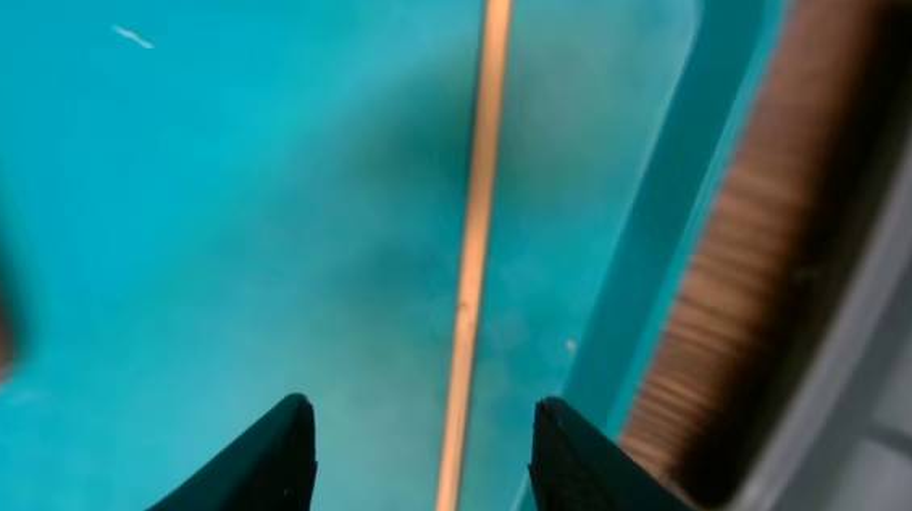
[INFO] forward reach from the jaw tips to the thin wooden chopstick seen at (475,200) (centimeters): 6.9
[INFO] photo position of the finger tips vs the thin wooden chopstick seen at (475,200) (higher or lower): lower
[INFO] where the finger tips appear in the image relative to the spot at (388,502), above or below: above
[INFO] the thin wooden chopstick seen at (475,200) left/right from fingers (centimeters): 1.5 right
